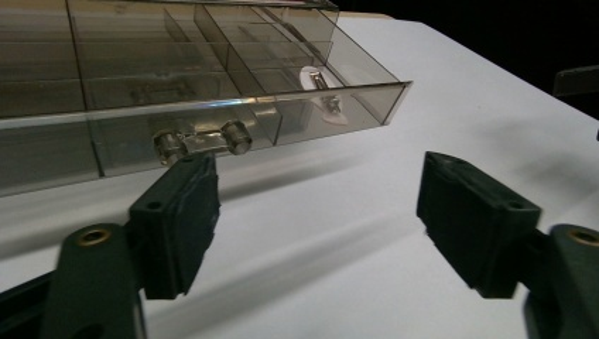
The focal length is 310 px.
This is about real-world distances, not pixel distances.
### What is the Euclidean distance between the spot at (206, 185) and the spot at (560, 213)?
12.7 inches

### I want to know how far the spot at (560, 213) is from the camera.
10.8 inches

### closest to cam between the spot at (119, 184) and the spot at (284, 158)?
the spot at (119, 184)

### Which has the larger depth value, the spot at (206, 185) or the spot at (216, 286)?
the spot at (216, 286)

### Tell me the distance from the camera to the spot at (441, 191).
3.5 inches

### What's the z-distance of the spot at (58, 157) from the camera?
3.9 inches

